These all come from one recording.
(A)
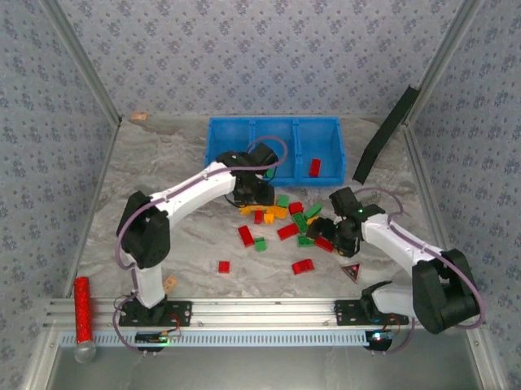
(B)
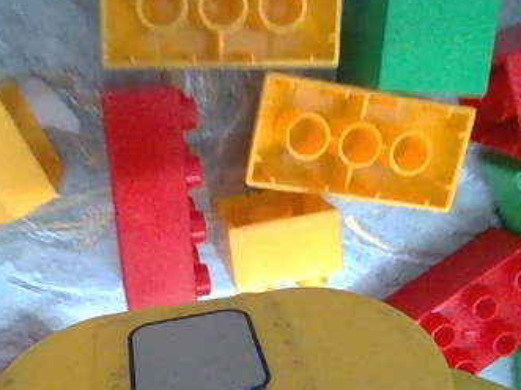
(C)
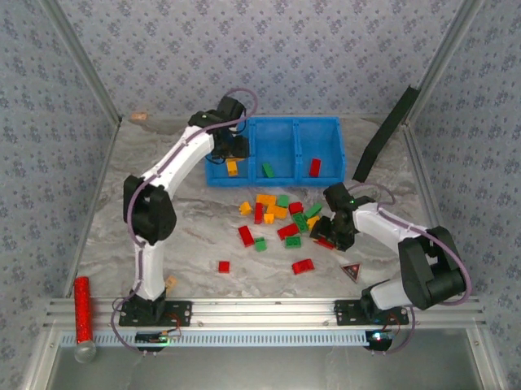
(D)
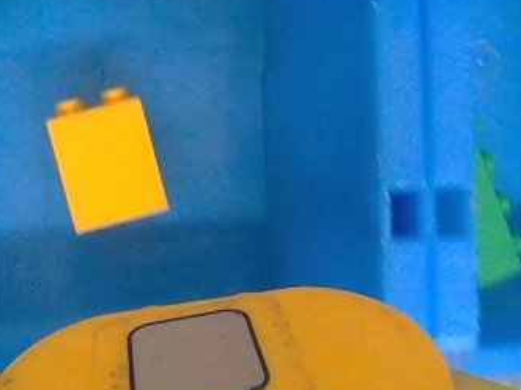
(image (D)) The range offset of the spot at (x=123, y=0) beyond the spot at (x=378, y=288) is 0.086 metres.
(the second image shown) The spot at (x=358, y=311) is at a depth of 0.092 metres.
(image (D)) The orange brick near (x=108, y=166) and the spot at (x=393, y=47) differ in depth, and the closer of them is the spot at (x=393, y=47).
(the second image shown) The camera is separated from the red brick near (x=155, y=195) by 0.160 metres.
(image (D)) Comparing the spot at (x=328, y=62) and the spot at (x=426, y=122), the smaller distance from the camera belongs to the spot at (x=426, y=122).
